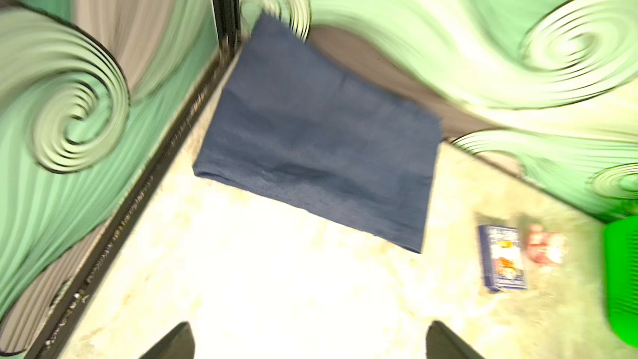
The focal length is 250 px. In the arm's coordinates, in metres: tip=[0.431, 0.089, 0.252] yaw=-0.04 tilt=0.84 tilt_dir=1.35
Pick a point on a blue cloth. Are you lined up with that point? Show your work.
Blue cloth: pixel (313, 140)
Spot straight below the gripper: (268, 303)
Offset right in the image ≈ 0.053 m
Offset up in the image ≈ 0.208 m
Image right, in the arm's axes = (cos(yaw), sin(yaw)) = (cos(-0.04), sin(-0.04)) = (0.999, -0.040)
Image up, in the arm's axes = (-sin(yaw), cos(yaw)) = (0.040, 0.999)
Move = offset right × image right + offset up × image up = 0.053 × (0.999, -0.040) + 0.208 × (0.040, 0.999) = (0.061, 0.206) m
New position = tip + move = (0.431, 0.089) + (0.061, 0.206) = (0.492, 0.295) m
Distance to move = √(0.061² + 0.206²) = 0.215 m
Lined up (within 0.02 m)? 0.215 ≥ 0.02, so no
